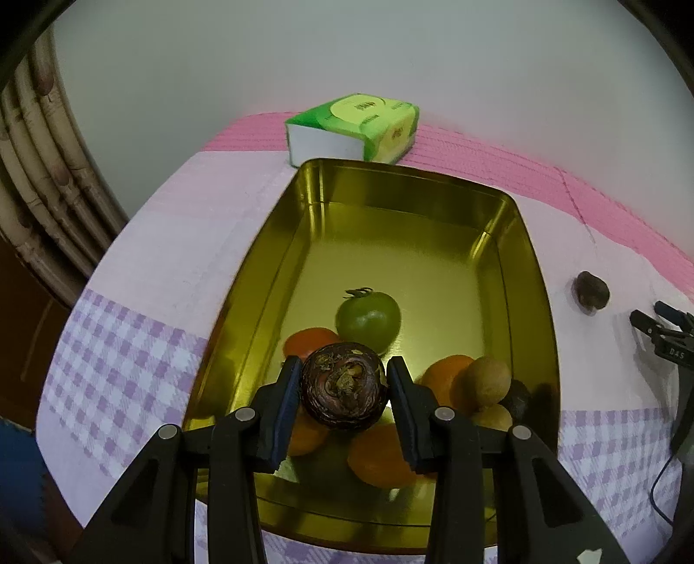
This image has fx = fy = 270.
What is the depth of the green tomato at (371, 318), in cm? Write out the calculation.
Physical size: about 3.6 cm
Edges: (339, 306), (399, 330)
Apparent size = sqrt((399 - 339)^2 + (330 - 306)^2) = 65 px
Distance from the camera = focal length * physical size / apparent size = 270 * 3.6 / 65 = 15.0 cm
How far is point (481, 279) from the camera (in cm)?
19.2
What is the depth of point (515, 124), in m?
0.293
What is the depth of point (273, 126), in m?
0.350
